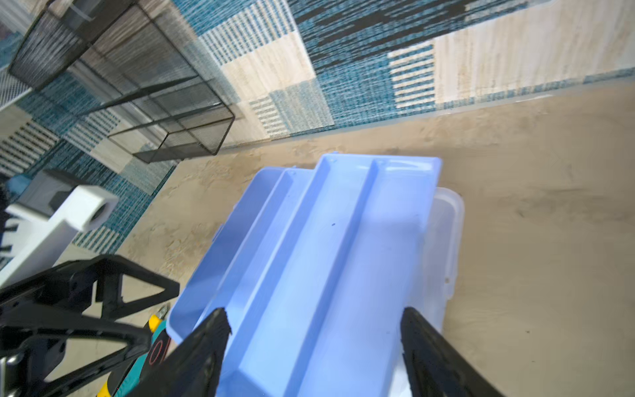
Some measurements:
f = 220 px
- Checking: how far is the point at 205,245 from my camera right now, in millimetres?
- 476 mm
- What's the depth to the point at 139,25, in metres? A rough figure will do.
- 0.48 m
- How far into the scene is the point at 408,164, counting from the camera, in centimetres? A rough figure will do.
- 21 cm
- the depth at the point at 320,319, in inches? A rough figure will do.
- 7 in
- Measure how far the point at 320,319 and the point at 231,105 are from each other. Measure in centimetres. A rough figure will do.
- 56 cm
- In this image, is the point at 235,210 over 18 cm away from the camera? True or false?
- True
